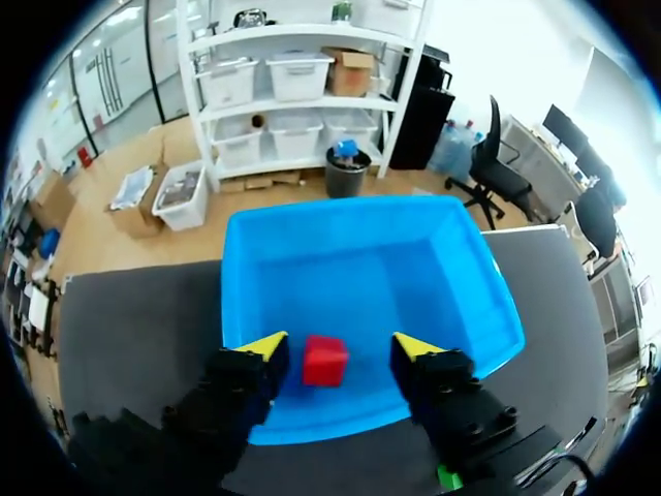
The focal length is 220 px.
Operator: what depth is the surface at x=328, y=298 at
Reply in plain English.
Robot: Around 207 mm.
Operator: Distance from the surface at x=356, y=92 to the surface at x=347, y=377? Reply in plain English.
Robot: Roughly 1198 mm in a straight line.
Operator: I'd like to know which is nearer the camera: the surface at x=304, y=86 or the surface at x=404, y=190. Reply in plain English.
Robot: The closer one is the surface at x=304, y=86.
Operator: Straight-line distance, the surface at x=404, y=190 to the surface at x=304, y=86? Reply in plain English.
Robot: The distance is about 933 mm.
